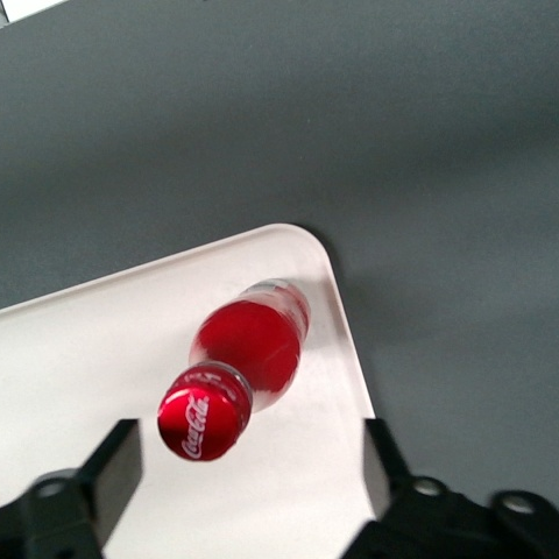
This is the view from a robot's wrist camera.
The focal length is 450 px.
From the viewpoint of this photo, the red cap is 14cm away.
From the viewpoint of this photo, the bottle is 18cm away.
